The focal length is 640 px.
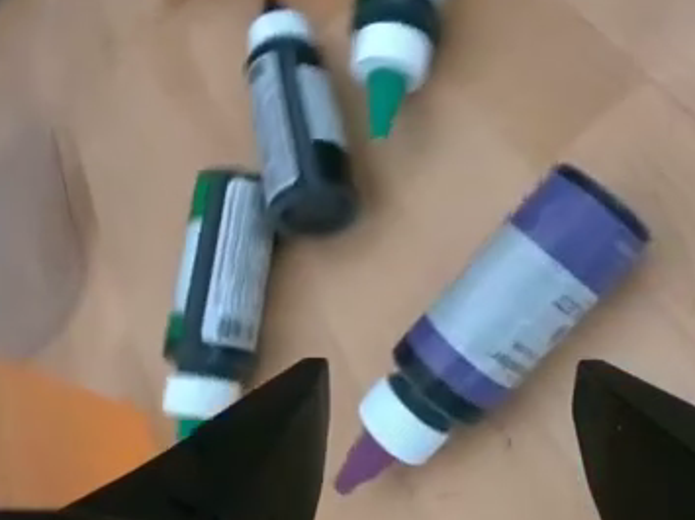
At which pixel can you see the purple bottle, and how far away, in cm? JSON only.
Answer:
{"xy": [494, 331], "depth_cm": 16.9}

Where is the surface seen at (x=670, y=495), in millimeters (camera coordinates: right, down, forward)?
(39, 28, 72)

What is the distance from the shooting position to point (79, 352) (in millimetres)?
328

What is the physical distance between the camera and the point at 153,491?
62mm

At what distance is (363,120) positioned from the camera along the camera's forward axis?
26.6cm

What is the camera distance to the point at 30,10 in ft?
1.581

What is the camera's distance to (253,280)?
0.809 feet

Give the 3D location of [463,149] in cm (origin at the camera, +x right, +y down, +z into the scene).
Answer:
(4.3, -4.1, 23.3)

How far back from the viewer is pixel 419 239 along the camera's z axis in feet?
0.764

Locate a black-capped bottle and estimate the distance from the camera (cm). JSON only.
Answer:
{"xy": [296, 137], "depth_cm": 24.0}

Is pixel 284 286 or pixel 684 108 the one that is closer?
pixel 684 108

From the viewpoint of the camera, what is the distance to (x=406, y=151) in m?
0.248

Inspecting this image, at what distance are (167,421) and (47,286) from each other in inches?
5.21

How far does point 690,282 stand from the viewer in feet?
0.578

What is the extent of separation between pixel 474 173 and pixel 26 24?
39.9 centimetres

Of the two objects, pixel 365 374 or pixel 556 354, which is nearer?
pixel 556 354

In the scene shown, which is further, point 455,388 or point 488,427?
point 488,427

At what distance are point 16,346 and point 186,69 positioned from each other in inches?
7.09

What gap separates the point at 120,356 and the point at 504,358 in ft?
0.678

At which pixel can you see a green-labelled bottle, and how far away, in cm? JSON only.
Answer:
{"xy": [214, 292], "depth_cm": 24.0}
